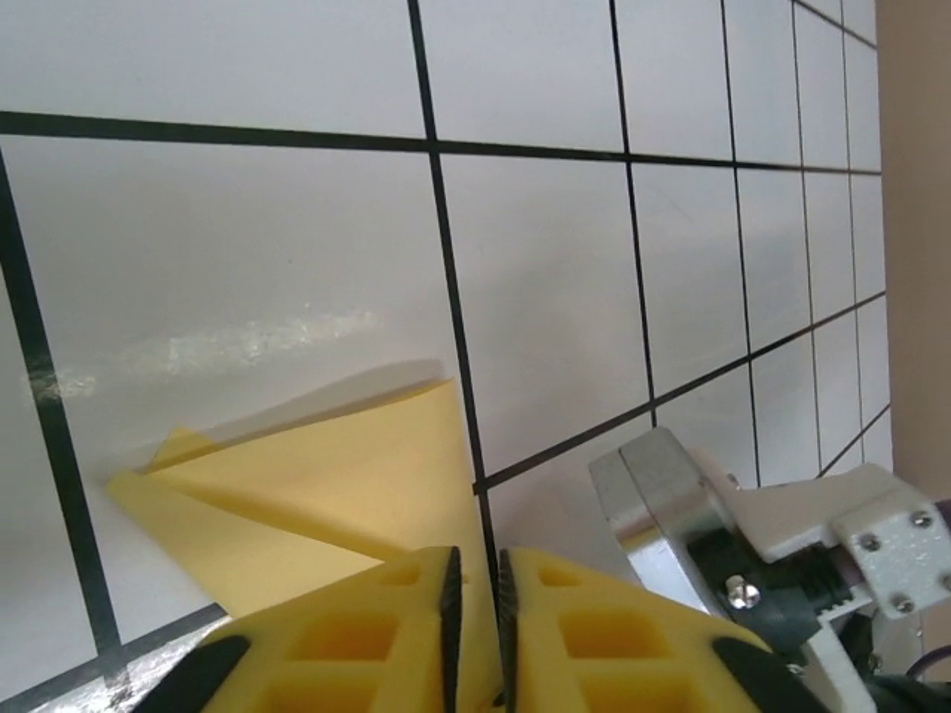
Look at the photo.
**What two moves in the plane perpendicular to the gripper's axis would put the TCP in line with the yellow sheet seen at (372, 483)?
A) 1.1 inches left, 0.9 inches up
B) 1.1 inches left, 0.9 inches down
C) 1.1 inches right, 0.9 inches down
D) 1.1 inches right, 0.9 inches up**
B

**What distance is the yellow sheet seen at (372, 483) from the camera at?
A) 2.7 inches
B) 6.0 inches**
B

